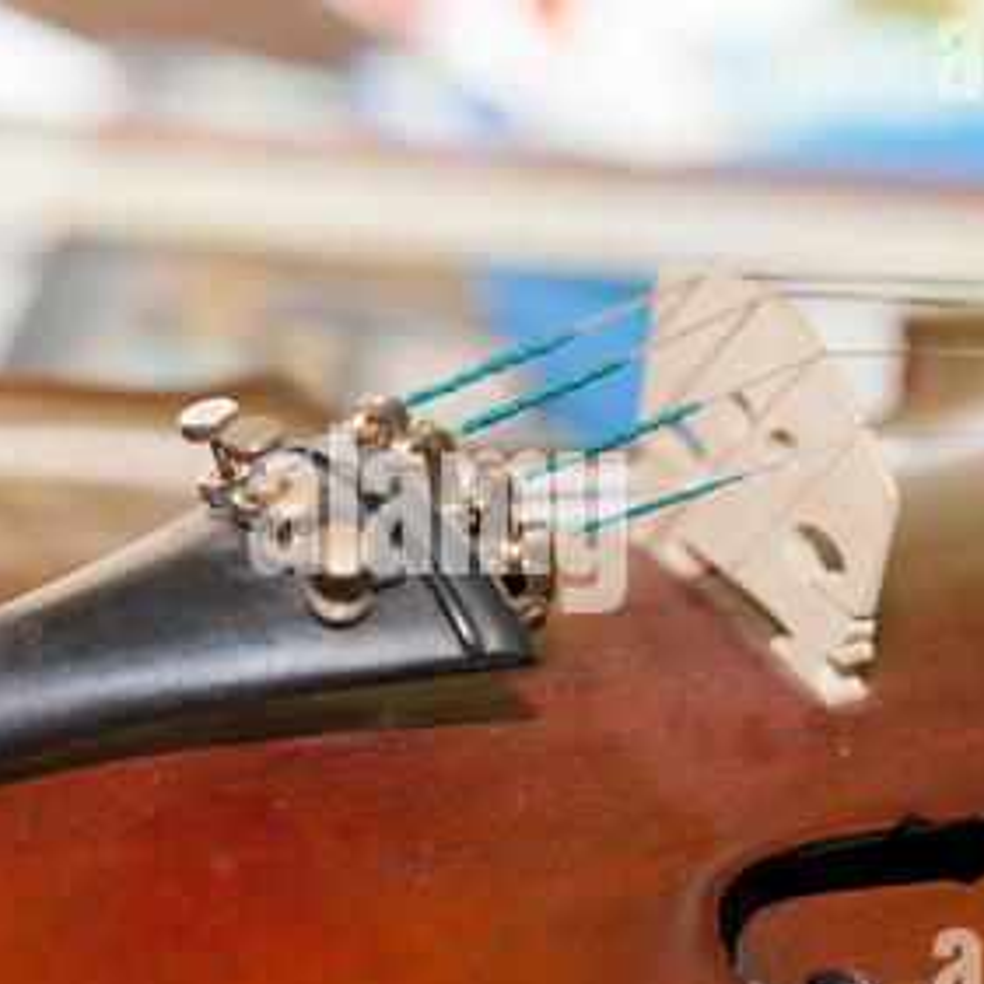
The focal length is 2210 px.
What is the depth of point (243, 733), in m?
0.177
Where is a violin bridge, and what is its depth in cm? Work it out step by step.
Location: (786, 509)
Endpoints: (691, 271), (856, 698)
Size in the image = √((856 − 691)² + (698 − 271)²) = 458 px
True size ≈ 4.0 cm
Distance from the camera = focal length × true size / size in the image = 2210 × 4.0 / 458 = 19.3 cm
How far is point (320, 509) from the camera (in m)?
0.171
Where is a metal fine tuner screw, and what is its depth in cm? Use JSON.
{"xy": [211, 435], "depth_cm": 17.2}
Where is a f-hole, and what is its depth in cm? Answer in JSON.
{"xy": [929, 856], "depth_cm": 18.4}
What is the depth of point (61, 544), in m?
0.202
